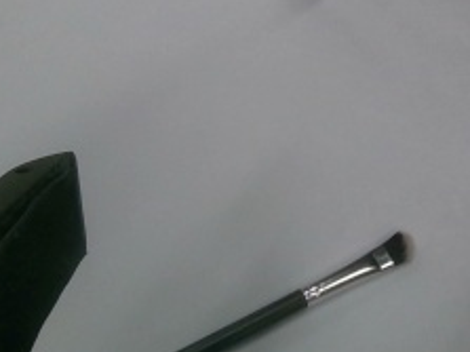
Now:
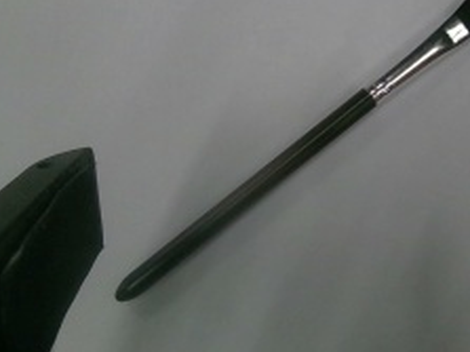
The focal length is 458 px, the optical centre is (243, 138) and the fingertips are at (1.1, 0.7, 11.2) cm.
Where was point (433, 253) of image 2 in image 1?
out of view
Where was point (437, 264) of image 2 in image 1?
out of view
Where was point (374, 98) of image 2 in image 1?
[306, 298]
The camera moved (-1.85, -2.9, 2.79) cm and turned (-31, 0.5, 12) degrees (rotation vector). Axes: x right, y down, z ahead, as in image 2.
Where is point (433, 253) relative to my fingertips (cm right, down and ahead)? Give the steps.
Same point in image 1: out of view, so can't triangulate
Depth ≈ 14.8 cm
Right of the camera = (x − centre x) × depth / focal length = (433 − 243) × 14.8 / 458 = 6.1 cm
Down from the camera = (y − centre y) × depth / focal length = (253 − 138) × 14.8 / 458 = 3.7 cm
Offset = (right, down, depth) − fingertips = (6.1, 3.7, 14.8) − (1.1, 0.7, 11.2) = (5.0, 3.0, 3.6) cm
Between the fingers? no
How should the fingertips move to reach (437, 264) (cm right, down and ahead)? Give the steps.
Same point in image 1: out of view, so can't triangulate
Depth ≈ 14.8 cm
Right of the camera = (x − centre x) × depth / focal length = (437 − 243) × 14.8 / 458 = 6.3 cm
Down from the camera = (y − centre y) × depth / focal length = (264 − 138) × 14.8 / 458 = 4.1 cm
Offset = (right, down, depth) − fingertips = (6.3, 4.1, 14.8) − (1.1, 0.7, 11.2) = (5.2, 3.4, 3.6) cm
Between the fingers? no
